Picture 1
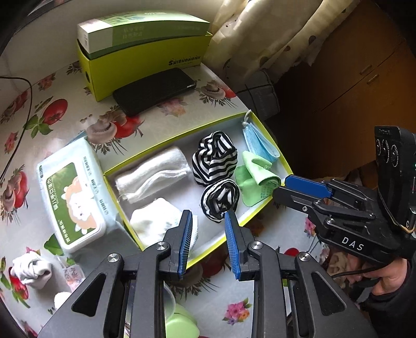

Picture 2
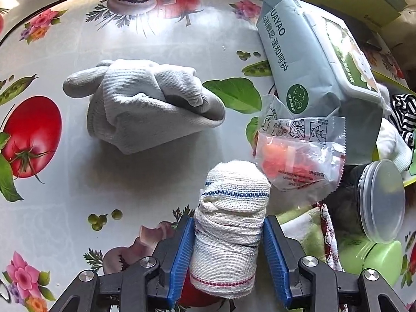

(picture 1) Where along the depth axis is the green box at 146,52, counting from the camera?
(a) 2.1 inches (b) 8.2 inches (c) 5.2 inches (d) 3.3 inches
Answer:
b
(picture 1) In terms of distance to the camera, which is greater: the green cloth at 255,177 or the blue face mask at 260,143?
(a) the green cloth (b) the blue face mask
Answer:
b
